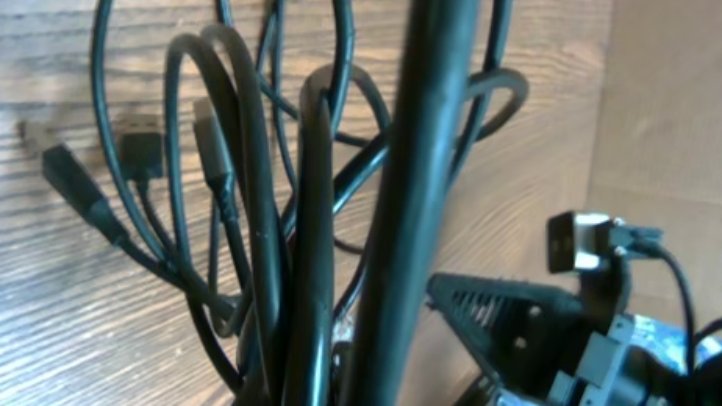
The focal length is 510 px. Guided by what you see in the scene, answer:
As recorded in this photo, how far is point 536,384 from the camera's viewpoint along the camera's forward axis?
302 millimetres

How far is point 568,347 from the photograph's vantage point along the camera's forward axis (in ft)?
1.006

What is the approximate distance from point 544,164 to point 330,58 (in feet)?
1.496

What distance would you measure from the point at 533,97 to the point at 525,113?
2.8cm

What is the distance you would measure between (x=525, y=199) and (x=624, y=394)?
0.339m

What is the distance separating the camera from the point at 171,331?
0.227 meters

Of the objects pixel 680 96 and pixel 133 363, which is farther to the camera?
pixel 680 96

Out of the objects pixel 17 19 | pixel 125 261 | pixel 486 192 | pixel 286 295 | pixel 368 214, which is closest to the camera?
pixel 286 295

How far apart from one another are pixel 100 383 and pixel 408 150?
0.207 metres

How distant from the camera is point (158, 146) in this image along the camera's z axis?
0.201 metres

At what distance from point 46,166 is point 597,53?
79.9 centimetres

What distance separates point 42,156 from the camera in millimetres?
165

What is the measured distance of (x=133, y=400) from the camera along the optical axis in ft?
0.713

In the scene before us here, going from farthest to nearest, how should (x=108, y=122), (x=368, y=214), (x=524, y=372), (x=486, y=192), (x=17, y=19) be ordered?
(x=486, y=192)
(x=368, y=214)
(x=524, y=372)
(x=108, y=122)
(x=17, y=19)

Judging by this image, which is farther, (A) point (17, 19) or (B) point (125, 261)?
(B) point (125, 261)

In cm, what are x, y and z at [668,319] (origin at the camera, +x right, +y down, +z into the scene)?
(50.2, 19.0, 87.7)

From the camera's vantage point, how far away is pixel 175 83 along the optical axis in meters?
0.188

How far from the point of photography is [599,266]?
1.107 ft

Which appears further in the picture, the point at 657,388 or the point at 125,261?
the point at 657,388

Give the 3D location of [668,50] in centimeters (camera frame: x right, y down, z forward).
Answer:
(46.0, -23.0, 78.7)

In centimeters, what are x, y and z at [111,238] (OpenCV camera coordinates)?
(-9.6, 1.4, 18.8)

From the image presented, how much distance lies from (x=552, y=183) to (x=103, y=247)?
0.625m

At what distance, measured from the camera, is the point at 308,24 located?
0.261m
